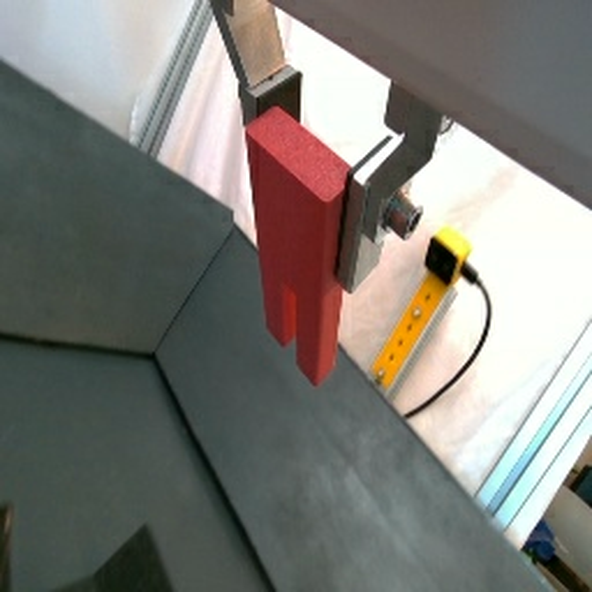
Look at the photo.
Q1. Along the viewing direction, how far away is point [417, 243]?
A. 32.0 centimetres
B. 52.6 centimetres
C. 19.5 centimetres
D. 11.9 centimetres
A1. B

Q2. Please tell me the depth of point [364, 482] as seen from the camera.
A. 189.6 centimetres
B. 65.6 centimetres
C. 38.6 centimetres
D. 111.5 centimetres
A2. C

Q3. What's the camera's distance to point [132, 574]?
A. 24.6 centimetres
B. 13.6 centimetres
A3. A

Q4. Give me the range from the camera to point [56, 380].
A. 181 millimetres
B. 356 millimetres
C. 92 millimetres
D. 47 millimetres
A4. B

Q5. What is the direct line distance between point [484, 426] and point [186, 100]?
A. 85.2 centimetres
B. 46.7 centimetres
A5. A

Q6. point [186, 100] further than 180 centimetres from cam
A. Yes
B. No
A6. B

